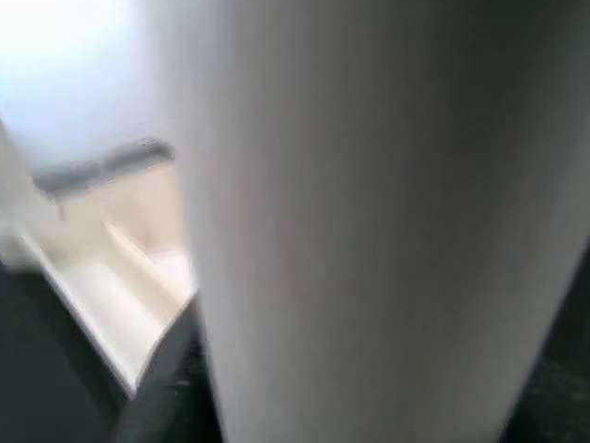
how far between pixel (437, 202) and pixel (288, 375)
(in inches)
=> The segment joining pixel (437, 202) and pixel (288, 375) has a length of 1.3 inches.
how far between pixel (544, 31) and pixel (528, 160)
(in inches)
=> The segment joining pixel (544, 31) and pixel (528, 160) has a length of 0.5 inches.
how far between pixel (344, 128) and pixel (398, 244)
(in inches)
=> The segment joining pixel (344, 128) and pixel (398, 244) has a length of 0.6 inches.
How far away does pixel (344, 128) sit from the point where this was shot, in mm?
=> From the lens, pixel (344, 128) is about 42 millimeters away.
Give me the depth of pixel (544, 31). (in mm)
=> Pixel (544, 31) lies at roughly 37 millimeters from the camera.
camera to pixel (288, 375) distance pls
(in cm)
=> Along the camera's viewing axis, pixel (288, 375) is 5.8 centimeters out.
